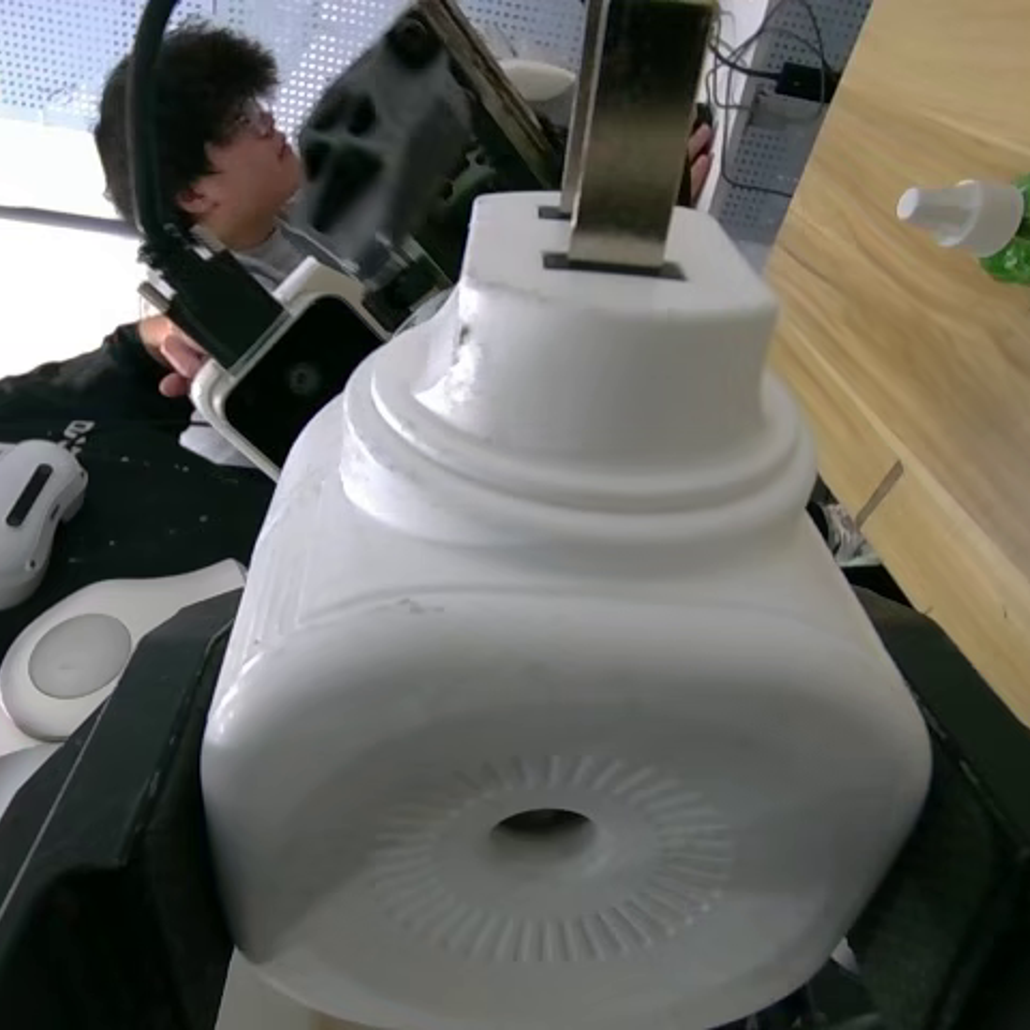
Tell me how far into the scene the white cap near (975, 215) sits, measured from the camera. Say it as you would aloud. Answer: Thirty-four centimetres.
